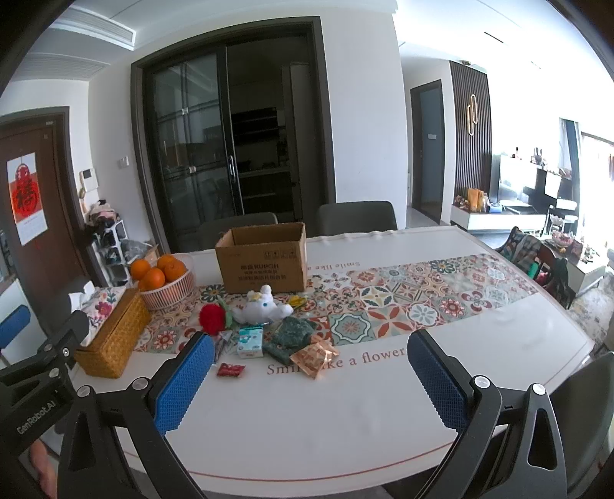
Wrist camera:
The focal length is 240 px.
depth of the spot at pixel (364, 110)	143.1 centimetres
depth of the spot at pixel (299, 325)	49.3 centimetres
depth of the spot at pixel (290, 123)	164.6 centimetres
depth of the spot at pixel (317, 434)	30.1 centimetres
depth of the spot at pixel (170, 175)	162.7 centimetres
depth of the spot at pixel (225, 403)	35.5 centimetres
